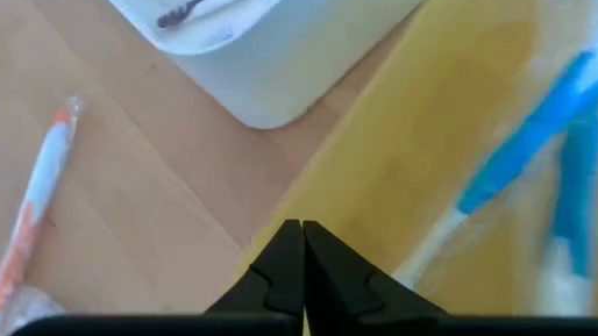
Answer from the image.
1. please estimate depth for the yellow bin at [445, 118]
roughly 18.3 centimeters
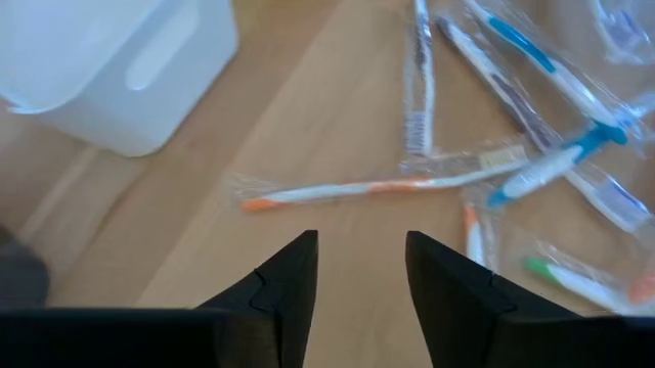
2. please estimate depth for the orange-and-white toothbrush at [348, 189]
roughly 20.5 centimeters
